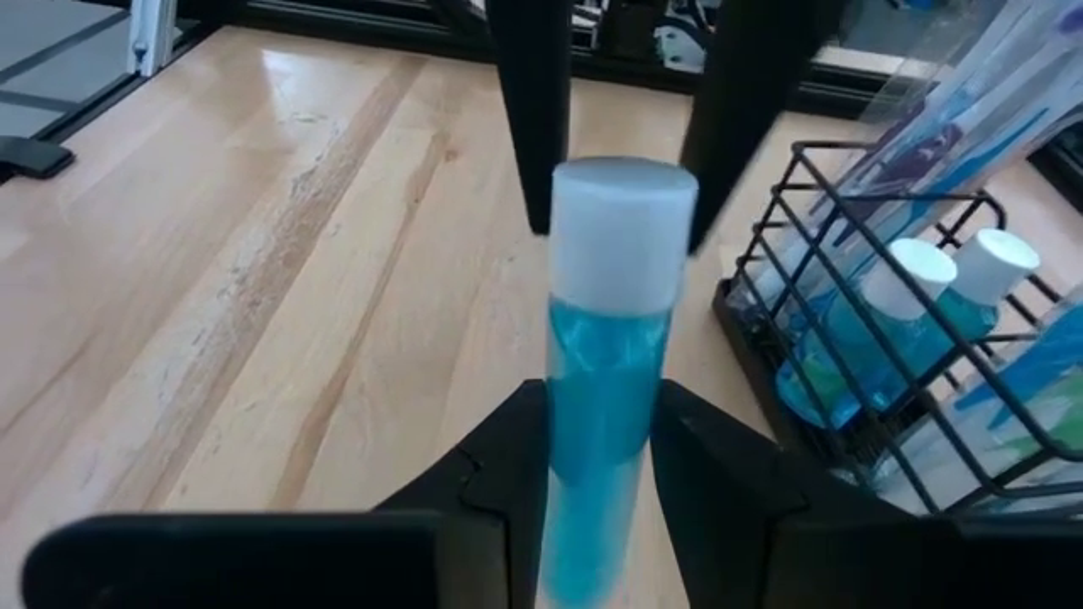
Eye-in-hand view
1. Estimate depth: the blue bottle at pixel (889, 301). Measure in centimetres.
19.0 centimetres
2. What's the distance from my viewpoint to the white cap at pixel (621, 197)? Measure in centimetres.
8.8 centimetres
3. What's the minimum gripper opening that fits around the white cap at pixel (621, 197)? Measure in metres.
0.024 metres
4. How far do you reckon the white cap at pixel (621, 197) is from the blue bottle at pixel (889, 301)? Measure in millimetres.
150 millimetres
